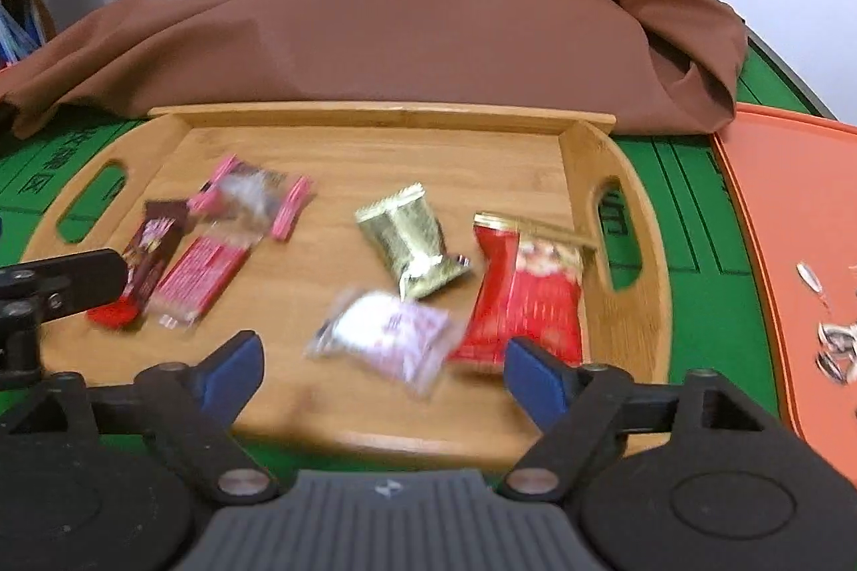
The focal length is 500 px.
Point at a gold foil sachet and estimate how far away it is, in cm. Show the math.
Pixel: (401, 227)
Opposite edges: (382, 259), (439, 225)
Size in the image = √((439 - 382)² + (259 - 225)²) = 66 px
Physical size ≈ 3.5 cm
Distance = focal length · physical size / size in the image = 500 · 3.5 / 66 = 26.5 cm
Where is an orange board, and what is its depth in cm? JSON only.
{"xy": [786, 163], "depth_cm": 31.4}
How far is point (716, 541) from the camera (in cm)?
3.9
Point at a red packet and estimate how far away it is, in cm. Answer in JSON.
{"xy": [530, 293], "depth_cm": 20.1}
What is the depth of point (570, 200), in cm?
29.3
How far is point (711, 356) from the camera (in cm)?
21.2
